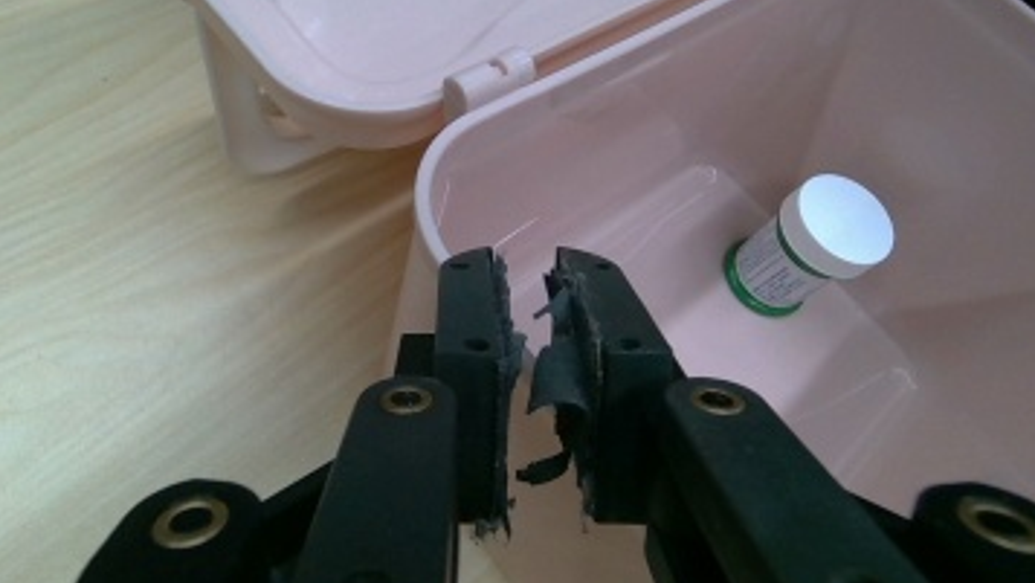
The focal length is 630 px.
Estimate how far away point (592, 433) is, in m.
0.080
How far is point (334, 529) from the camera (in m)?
0.055
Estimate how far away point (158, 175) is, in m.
0.250
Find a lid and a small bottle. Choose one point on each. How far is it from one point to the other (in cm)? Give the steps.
Lid: at (358, 10), depth ~ 18.4 cm
Small bottle: at (827, 236), depth ~ 23.5 cm
Difference across the image ~ 17.8 cm
Depth difference = 23.5 - 18.4 = 5.1 cm
Straight-line distance = sqrt(difference across the image**2 + depth difference**2) = sqrt(17.8**2 + 5.1**2) = 18.5 cm
